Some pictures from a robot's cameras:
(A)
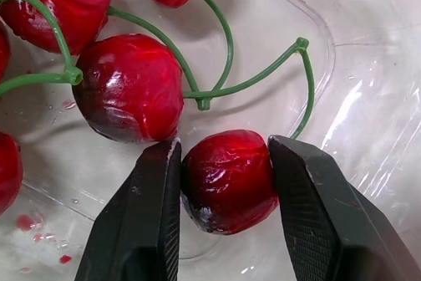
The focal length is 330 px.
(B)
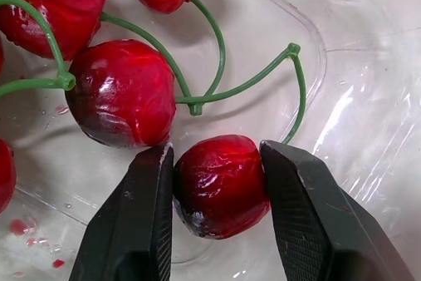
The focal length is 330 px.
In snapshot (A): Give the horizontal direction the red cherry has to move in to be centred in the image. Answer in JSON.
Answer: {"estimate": "right"}
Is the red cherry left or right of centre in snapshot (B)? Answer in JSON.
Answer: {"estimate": "left"}
